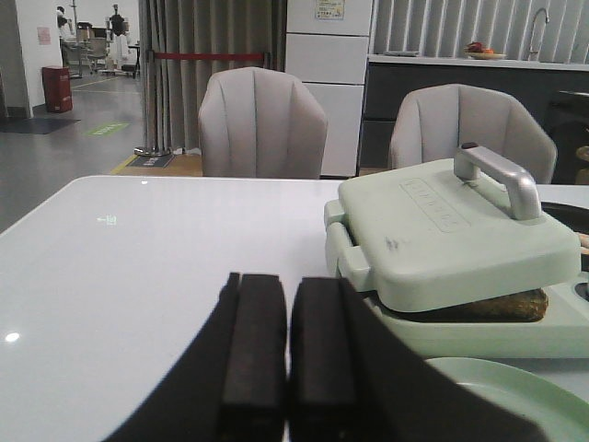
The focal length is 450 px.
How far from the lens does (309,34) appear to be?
317.9 centimetres

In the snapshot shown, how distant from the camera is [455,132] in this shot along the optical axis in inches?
55.63

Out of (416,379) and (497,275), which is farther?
(497,275)

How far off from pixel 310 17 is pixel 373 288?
3063 millimetres

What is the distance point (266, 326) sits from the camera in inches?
3.63

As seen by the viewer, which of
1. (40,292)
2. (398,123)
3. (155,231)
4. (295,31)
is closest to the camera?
(40,292)

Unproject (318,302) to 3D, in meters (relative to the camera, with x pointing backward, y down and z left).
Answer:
(-0.103, 0.023, -0.005)

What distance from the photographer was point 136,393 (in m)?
0.357

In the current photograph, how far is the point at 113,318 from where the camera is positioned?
0.451m

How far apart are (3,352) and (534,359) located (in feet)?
1.539

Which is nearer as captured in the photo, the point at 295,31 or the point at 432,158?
the point at 432,158

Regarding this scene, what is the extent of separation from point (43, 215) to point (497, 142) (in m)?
1.225

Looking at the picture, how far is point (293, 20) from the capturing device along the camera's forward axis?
3156mm

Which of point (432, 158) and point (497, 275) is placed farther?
point (432, 158)

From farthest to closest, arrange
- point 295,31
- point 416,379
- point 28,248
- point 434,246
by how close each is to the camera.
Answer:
point 295,31 > point 28,248 > point 434,246 > point 416,379

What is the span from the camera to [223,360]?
0.078m

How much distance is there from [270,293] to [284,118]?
168.3 cm

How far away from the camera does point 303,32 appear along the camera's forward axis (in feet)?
10.429

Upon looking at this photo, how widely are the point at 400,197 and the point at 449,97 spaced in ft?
3.433

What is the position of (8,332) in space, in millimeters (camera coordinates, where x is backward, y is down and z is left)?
(-421, 122, 265)

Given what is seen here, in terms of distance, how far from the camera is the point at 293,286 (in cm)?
52.3

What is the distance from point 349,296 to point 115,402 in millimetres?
316

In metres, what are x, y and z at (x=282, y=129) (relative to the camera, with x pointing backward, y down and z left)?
(-1.760, -0.278, 0.048)
